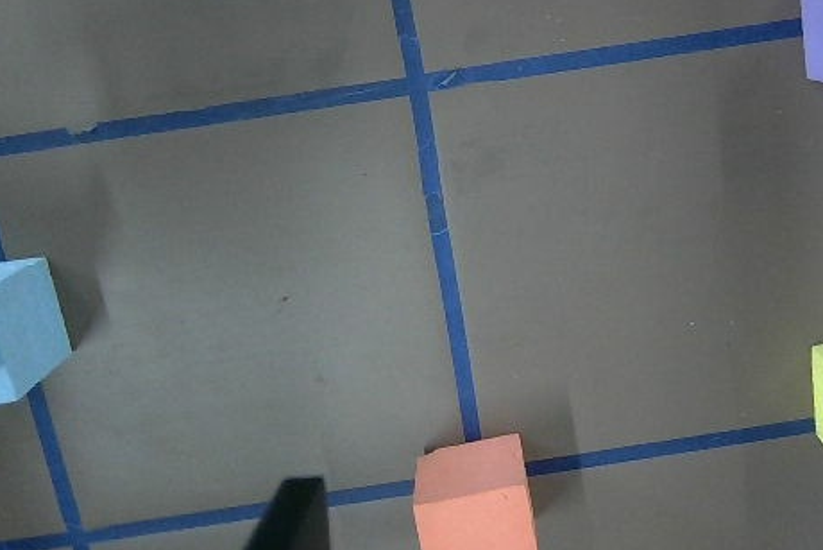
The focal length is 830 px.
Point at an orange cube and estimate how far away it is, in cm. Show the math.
Position in the image: (471, 491)
Edge pixels: (418, 528), (531, 506)
Size in pixels = sqrt((531 - 418)**2 + (528 - 506)**2) = 115 px
True size ~ 6.1 cm
Depth = focal length * true size / size in pixels = 830 * 6.1 / 115 = 44.0 cm
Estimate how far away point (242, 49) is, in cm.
44.4
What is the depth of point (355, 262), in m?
0.471
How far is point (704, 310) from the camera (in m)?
0.487
